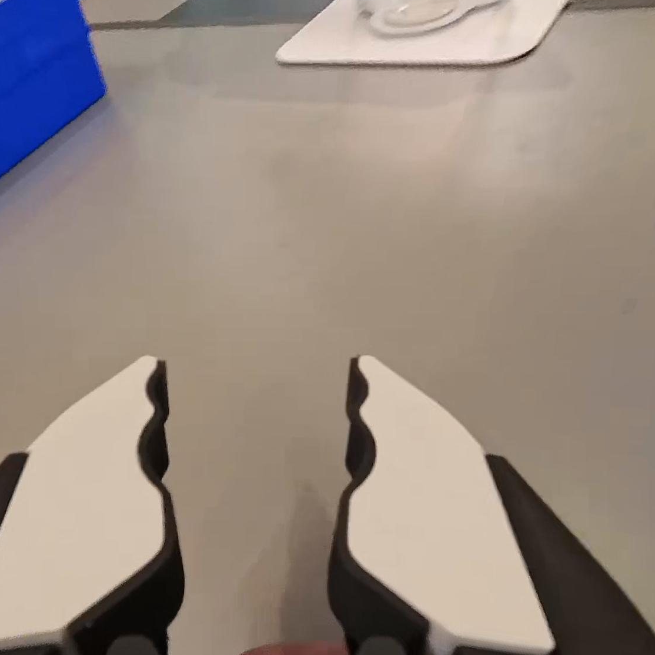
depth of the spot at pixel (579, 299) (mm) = 239
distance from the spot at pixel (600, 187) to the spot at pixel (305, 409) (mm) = 207
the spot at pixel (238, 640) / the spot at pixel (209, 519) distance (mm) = 46
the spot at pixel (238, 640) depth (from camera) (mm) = 145
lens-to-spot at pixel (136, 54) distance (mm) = 579
